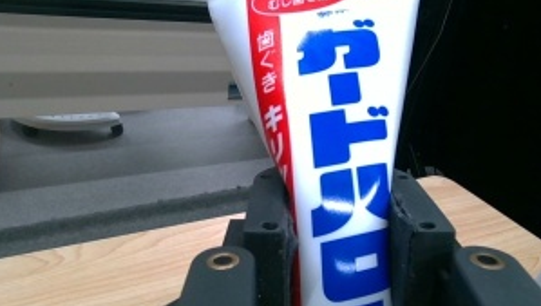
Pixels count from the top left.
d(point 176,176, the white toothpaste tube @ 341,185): 58 inches
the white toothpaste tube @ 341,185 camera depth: 3 inches
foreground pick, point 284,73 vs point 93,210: Point 284,73
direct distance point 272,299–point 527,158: 52 inches
